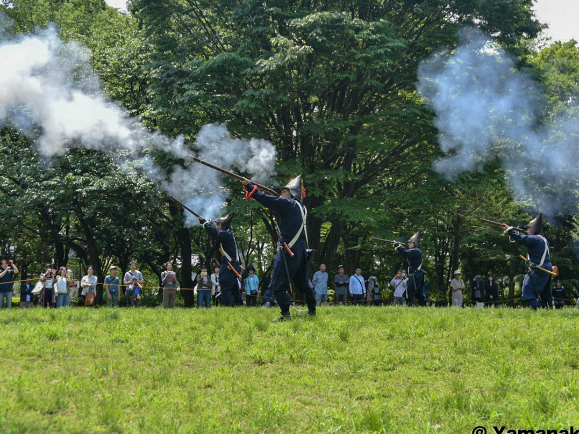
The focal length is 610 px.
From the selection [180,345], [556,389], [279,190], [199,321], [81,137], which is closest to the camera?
[556,389]

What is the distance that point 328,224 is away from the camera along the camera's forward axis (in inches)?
1460

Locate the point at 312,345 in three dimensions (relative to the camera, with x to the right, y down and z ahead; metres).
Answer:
(0.32, 1.83, 8.72)

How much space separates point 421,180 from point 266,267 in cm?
2126

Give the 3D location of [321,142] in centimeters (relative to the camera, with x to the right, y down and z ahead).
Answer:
(132, -306, 2499)

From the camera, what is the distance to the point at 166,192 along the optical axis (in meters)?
25.5

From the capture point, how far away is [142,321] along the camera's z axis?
10.5 m

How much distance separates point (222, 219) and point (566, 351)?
1085 cm

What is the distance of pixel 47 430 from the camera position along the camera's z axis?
195 inches

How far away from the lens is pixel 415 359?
319 inches

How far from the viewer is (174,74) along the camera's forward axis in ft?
80.5

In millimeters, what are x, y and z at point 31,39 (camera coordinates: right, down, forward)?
(-12412, -8564, 29252)

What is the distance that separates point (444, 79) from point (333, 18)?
5076mm

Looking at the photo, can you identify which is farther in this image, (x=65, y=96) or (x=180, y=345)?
(x=65, y=96)

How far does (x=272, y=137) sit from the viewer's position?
2506 cm

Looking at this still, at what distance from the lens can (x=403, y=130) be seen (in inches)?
988

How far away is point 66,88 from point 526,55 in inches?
769

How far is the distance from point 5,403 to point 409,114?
20.1 m

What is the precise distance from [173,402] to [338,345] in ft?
10.2

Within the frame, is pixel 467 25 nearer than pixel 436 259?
Yes

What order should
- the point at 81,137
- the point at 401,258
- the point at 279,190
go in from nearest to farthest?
the point at 279,190
the point at 81,137
the point at 401,258

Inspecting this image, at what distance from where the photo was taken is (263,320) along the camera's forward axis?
10.4m

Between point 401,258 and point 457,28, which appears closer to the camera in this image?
point 457,28
